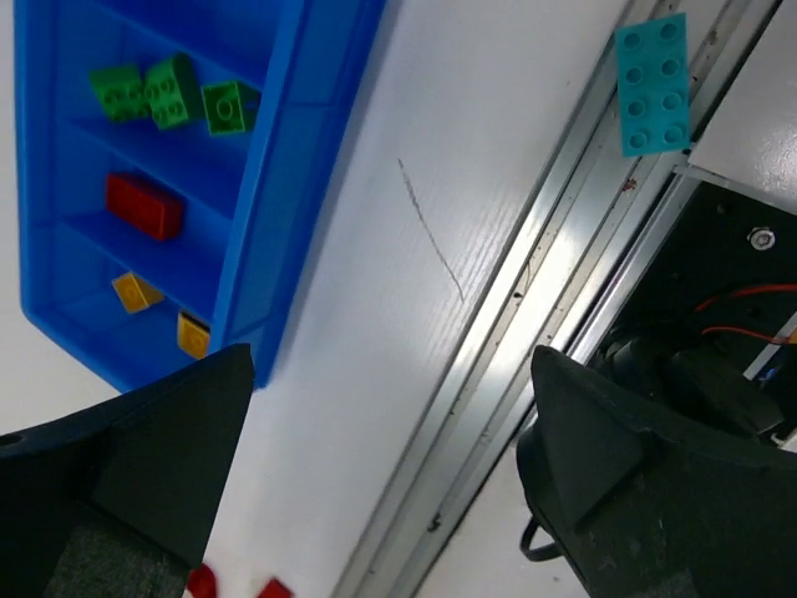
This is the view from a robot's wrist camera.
Calling sorted(objects, key=lambda o: o.y) on pixel coordinates with y pointing down, which is first, the rounded teal plastic brick at <651, 49> or the red lego at <142, 204>? Return JSON.
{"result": "the rounded teal plastic brick"}
Towing the rounded teal plastic brick at <651, 49> and the yellow brick at <137, 293> away from the lens together, is the yellow brick at <137, 293> the trailing one? Return JSON.
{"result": "no"}
If this photo were flipped horizontally, left to right, would the red lego at <142, 204> be on the left or right side of the rounded teal plastic brick at <651, 49>? Return JSON.
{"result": "right"}
To bring the yellow brick at <137, 293> toward the rounded teal plastic brick at <651, 49>, should the gripper drag it rightward in the image? Return JSON.
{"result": "yes"}
If the items were listed from top to bottom as they appear in the image, would the rounded teal plastic brick at <651, 49> come after the yellow brick at <137, 293>? Return JSON.
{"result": "no"}
